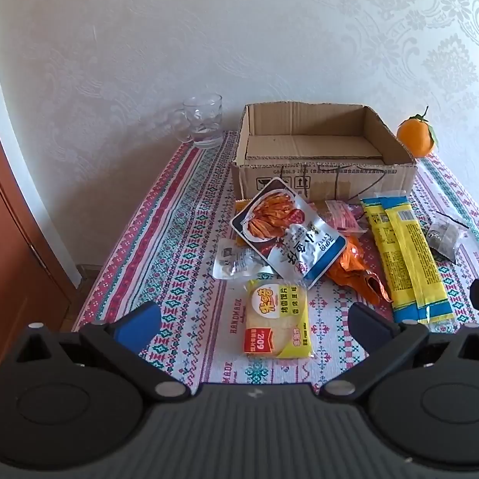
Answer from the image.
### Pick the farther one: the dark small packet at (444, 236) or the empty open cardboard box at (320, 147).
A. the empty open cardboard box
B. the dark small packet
A. the empty open cardboard box

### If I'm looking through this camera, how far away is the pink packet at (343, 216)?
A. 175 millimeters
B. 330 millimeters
B. 330 millimeters

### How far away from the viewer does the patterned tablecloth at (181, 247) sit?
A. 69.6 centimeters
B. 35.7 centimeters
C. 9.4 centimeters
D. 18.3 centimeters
B. 35.7 centimeters

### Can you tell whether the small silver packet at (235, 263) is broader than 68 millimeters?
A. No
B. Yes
A. No

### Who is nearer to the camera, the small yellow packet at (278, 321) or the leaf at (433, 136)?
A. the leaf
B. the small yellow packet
B. the small yellow packet

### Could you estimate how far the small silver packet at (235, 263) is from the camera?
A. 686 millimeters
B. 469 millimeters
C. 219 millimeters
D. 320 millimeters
D. 320 millimeters

